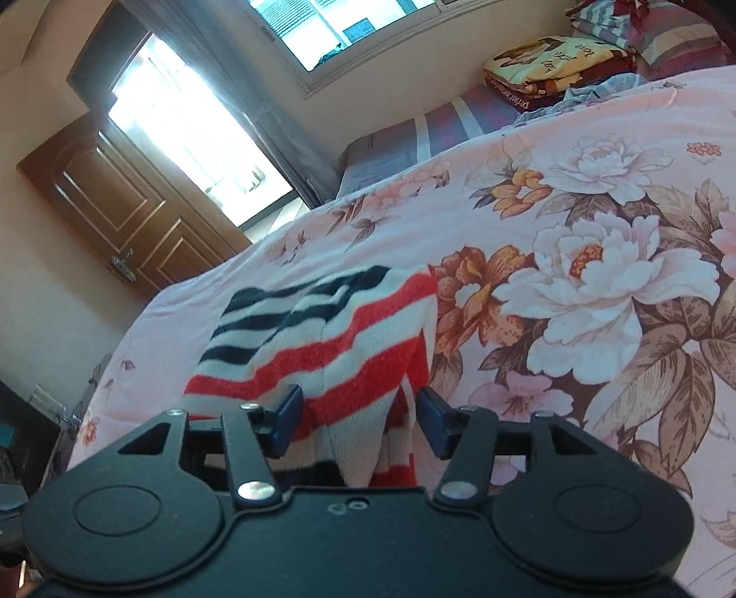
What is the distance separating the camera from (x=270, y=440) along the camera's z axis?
96 mm

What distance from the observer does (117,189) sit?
1.605 m

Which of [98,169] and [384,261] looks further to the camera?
[98,169]

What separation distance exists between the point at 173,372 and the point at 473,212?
1.377 feet

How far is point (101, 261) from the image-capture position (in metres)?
1.535

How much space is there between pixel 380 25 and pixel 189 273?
1.863 meters

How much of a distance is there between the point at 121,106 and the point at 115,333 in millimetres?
1641

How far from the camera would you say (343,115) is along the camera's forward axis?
1582mm

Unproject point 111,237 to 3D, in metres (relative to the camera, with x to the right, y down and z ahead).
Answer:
(-1.430, -0.440, 1.554)

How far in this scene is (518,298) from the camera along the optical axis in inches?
7.83

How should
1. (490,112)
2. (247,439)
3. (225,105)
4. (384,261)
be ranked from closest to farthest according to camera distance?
(247,439)
(384,261)
(490,112)
(225,105)

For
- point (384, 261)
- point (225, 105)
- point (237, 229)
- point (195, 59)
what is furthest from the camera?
point (237, 229)

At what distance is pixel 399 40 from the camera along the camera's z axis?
1.251 metres

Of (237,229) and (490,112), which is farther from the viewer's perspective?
(237,229)

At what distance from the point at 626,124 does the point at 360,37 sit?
1796 millimetres

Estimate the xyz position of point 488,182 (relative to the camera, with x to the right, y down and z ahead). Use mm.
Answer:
(119, -121, 286)

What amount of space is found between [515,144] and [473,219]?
0.117 metres

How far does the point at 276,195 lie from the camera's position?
314.9 cm

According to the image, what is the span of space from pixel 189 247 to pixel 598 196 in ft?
7.421

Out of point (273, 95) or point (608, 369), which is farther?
point (273, 95)

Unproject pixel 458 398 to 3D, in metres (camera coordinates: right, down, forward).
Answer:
(0.055, 0.048, 0.183)

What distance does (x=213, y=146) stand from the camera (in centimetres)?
282.0

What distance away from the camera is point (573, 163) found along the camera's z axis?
234 millimetres
